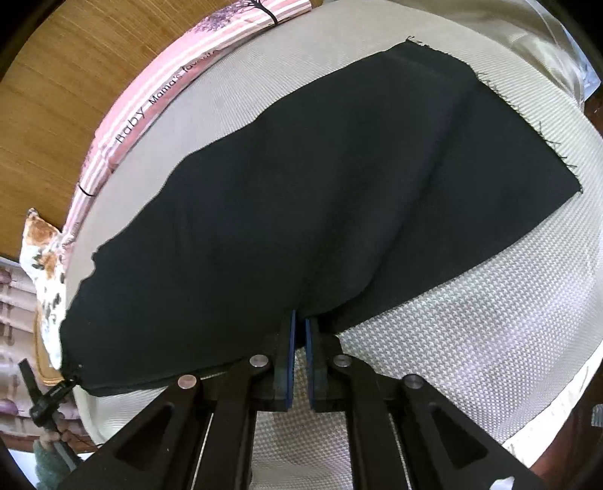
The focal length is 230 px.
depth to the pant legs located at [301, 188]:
142 mm
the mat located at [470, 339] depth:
89 mm
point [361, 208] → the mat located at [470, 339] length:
94 mm
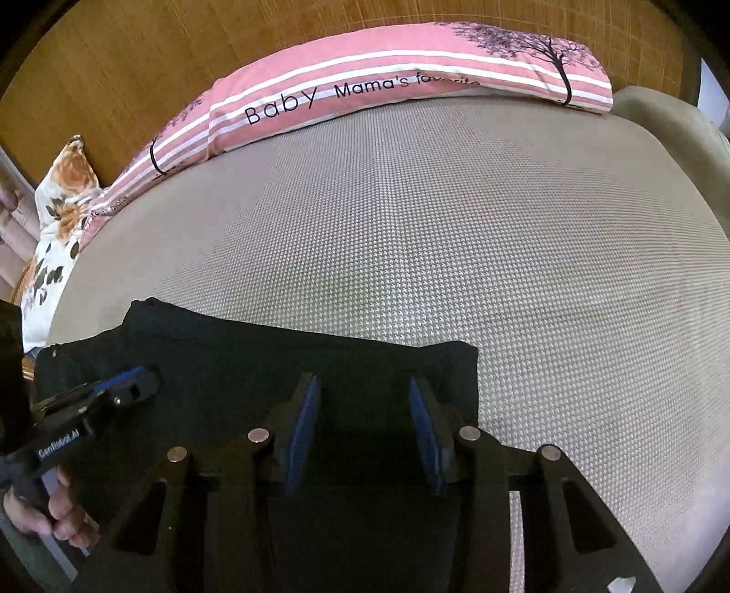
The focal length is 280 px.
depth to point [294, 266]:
188 mm
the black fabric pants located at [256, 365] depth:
152 mm
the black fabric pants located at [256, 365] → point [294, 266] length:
73 mm
